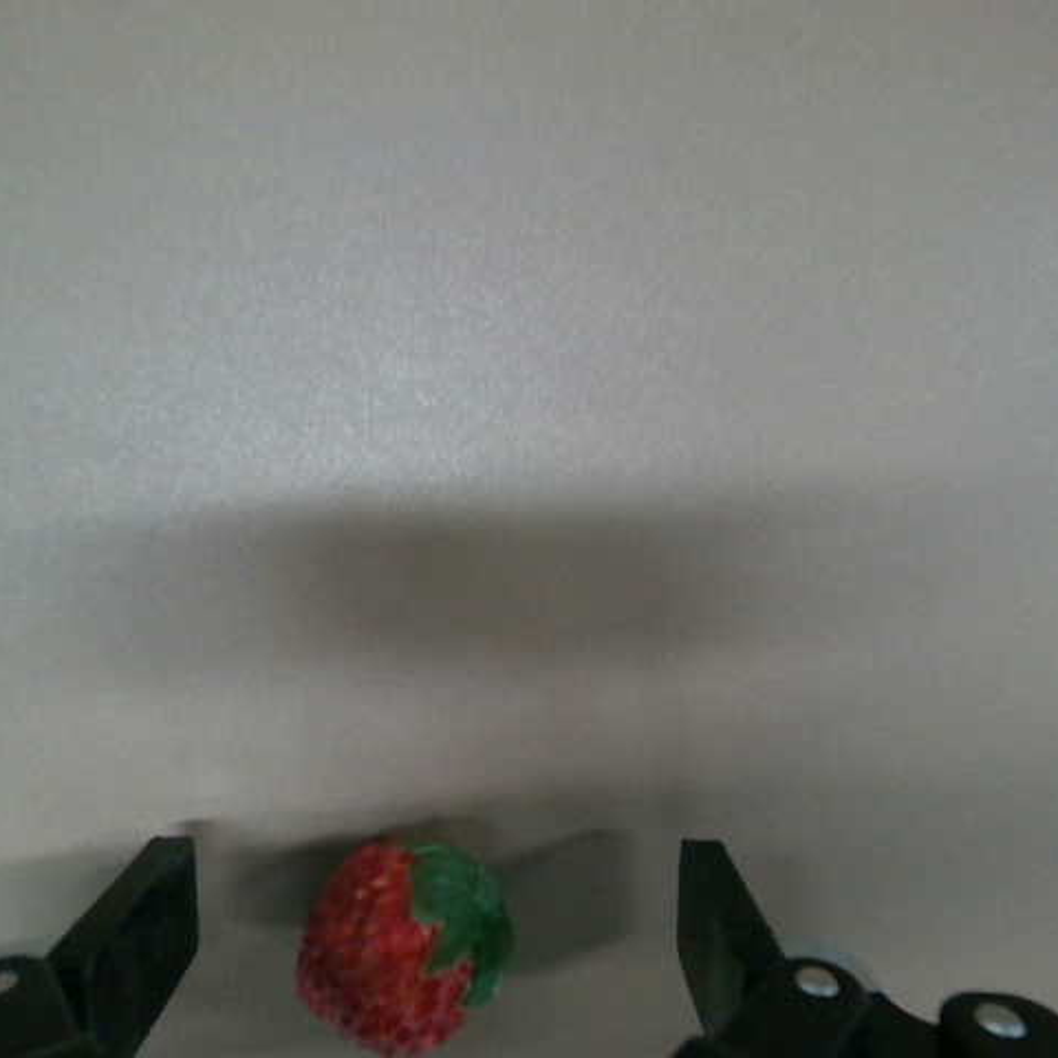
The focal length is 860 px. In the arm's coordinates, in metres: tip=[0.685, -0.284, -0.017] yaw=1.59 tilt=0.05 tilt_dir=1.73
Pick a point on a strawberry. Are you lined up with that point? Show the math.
Strawberry: at (402, 973)
Going straight down, the gripper lands at: (438, 861)
Error right in the picture ≈ -0.005 m
Error up in the picture ≈ -0.002 m
Picture right, in the arm's axes = (cos(yaw), sin(yaw)) = (cos(1.59), sin(1.59)) = (-0.019, 1.000)
Picture up, in the arm's axes = (-sin(yaw), cos(yaw)) = (-1.000, -0.019)
Move = error right * picture right + error up * picture up = -0.005 * (-0.019, 1.000) + (-0.002) * (-1.000, -0.019) = (0.002, -0.005) m
Target = tip + move = (0.685, -0.284) + (0.002, -0.005) = (0.687, -0.289) m
Distance to move = sqrt(0.002^2 + (-0.005)^2) = 0.005 m
Lined up (within 0.02 m)? 0.005 < 0.02, so yes
